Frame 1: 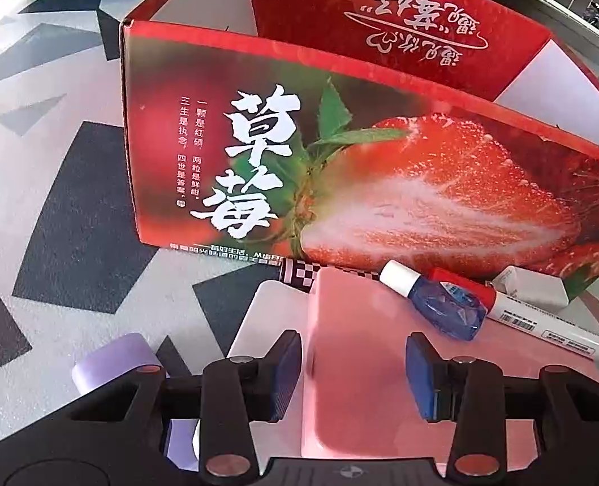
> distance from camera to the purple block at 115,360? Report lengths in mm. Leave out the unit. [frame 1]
163
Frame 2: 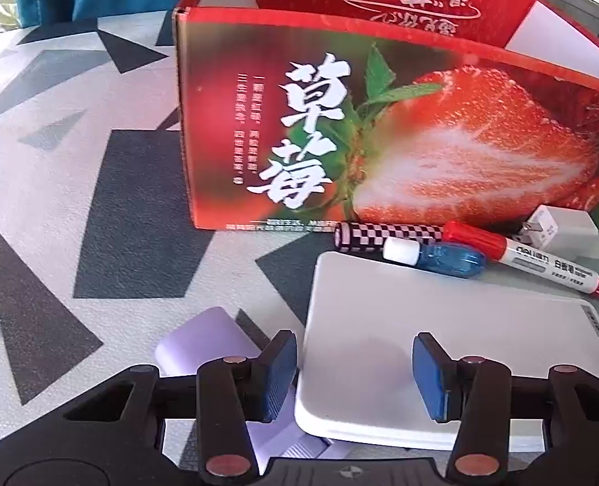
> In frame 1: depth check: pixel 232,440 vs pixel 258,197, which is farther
pixel 258,197
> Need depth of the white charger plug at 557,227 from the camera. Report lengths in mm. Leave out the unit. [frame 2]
225
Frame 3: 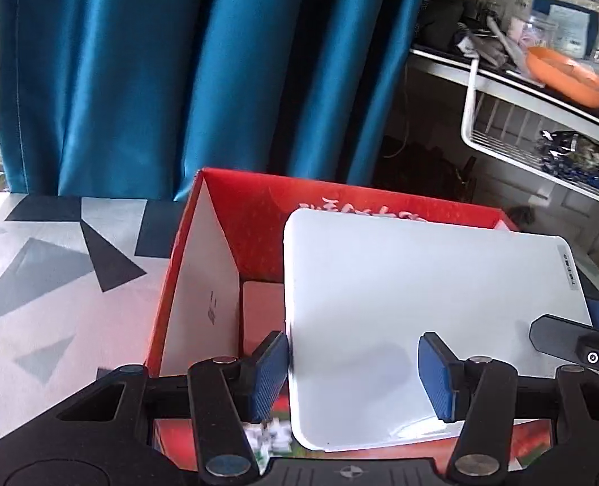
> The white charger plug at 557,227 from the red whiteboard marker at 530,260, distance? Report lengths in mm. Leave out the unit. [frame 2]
29
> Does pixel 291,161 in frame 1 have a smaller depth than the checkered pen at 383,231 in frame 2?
Yes
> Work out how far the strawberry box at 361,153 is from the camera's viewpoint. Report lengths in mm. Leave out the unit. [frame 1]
172
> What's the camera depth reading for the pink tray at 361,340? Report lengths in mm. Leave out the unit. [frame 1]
167
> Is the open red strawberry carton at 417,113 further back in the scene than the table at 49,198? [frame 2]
No
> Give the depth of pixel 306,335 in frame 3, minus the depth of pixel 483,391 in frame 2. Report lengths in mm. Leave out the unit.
75
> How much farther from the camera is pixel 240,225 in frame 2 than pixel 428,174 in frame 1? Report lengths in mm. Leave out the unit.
61
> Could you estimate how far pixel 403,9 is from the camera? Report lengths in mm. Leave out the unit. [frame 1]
315
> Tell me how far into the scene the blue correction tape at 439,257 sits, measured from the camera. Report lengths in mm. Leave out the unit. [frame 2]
223
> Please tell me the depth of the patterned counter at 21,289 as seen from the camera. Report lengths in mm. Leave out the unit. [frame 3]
366
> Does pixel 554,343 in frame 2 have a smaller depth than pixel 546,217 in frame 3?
Yes
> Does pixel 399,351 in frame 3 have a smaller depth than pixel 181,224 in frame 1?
Yes
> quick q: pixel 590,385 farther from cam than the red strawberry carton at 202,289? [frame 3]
No
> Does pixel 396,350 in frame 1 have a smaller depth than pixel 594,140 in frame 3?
Yes
